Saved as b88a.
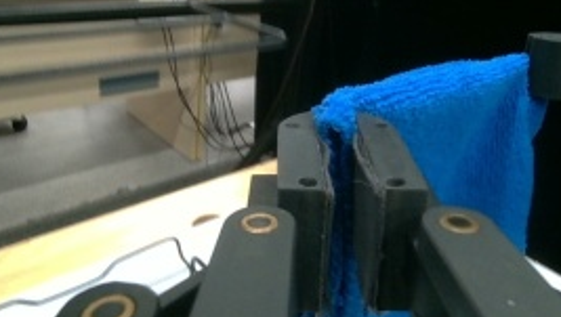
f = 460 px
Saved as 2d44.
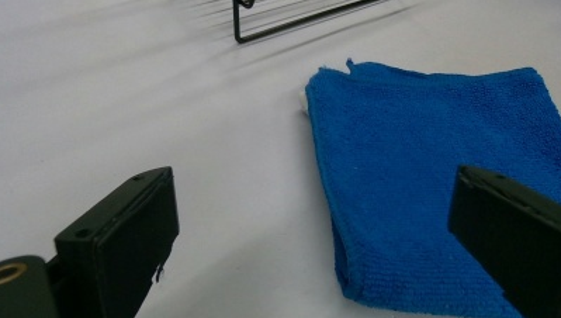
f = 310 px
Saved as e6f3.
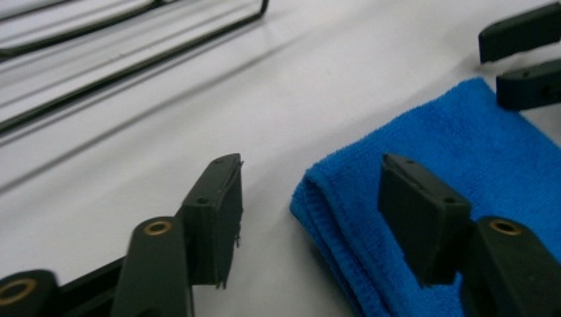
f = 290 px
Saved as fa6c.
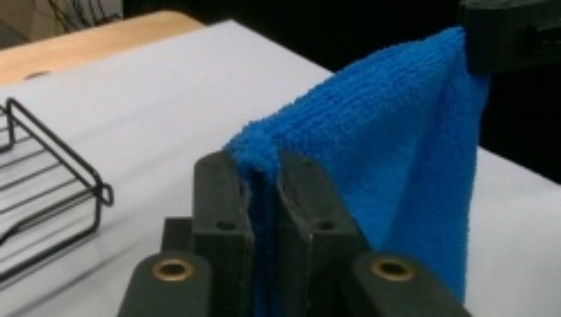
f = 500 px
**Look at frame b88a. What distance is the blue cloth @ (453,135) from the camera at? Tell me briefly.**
About 6 inches from the camera.

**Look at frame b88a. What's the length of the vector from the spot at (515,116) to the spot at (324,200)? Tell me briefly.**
They're about 5 inches apart.

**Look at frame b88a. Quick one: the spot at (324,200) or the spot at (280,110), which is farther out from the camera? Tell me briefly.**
That's the spot at (280,110).

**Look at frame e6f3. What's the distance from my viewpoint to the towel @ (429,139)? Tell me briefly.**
It's roughly 6 inches from the lens.

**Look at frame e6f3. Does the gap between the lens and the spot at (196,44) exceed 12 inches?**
no

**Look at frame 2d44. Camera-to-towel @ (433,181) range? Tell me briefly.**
7 inches.

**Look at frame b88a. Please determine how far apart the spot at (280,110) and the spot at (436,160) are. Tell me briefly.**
That's roughly 56 inches.

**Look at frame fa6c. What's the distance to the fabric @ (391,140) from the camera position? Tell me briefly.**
Approximately 6 inches.

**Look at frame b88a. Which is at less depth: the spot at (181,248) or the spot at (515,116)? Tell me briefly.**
The spot at (515,116) is in front.

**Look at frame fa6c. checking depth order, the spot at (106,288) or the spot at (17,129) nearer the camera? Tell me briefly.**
The spot at (106,288) is closer to the camera.

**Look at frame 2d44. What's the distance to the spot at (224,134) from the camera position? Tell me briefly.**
It's roughly 7 inches from the lens.

